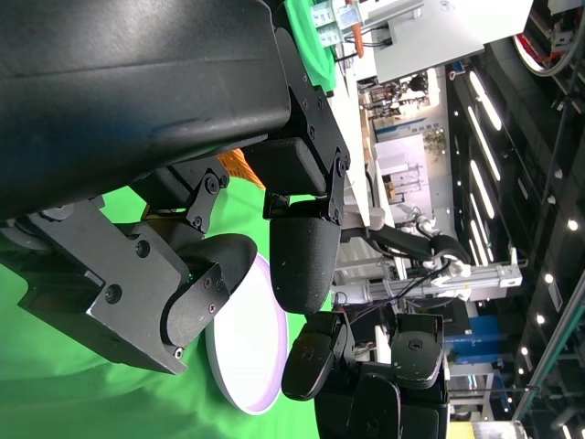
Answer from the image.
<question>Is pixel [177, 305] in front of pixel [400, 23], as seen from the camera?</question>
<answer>yes</answer>
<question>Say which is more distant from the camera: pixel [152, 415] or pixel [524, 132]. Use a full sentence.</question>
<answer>Of the two, pixel [152, 415] and pixel [524, 132], the farther is pixel [524, 132].</answer>
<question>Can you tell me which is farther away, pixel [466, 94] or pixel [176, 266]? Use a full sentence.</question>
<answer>Between pixel [466, 94] and pixel [176, 266], the one lying at greater depth is pixel [466, 94].</answer>
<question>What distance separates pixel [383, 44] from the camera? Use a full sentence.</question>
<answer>Pixel [383, 44] lies at roughly 1.3 m from the camera.</answer>
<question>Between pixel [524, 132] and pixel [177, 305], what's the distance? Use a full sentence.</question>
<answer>The actual distance between pixel [524, 132] and pixel [177, 305] is close to 5.8 m.</answer>
